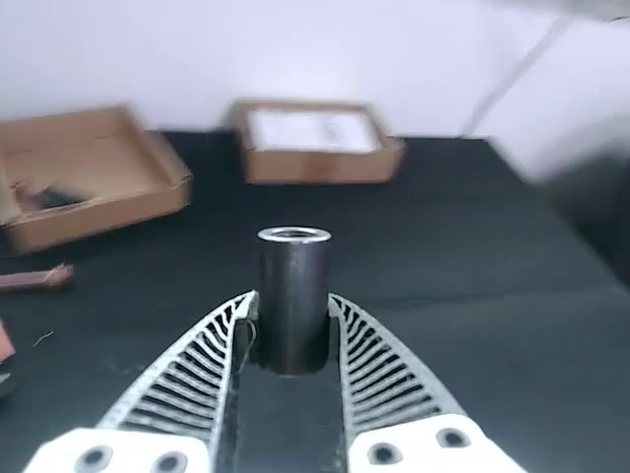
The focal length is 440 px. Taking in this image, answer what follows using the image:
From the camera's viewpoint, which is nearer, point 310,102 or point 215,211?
point 215,211

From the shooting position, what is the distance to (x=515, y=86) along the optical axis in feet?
2.20

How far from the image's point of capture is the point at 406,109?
2.112ft

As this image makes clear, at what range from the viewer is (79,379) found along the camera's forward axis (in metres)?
0.33

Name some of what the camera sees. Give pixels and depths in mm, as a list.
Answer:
- sleeve (294, 282): 121 mm

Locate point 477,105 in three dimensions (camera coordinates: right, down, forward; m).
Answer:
(0.231, -0.198, 0.675)

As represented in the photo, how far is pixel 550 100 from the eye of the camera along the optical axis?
70.8 centimetres

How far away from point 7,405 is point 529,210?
1.998 feet

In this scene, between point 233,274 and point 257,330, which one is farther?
point 233,274

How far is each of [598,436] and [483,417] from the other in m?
0.11

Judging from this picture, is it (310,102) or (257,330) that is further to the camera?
(310,102)

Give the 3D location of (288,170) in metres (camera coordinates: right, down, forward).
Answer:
(-0.043, -0.077, 0.520)

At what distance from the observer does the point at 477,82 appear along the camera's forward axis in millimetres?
644

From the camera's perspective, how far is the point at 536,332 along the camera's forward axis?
46.3cm

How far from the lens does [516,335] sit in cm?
45.4

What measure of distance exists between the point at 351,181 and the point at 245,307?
1.454 ft

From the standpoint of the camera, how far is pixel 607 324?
1.619 feet

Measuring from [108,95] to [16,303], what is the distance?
26.2cm
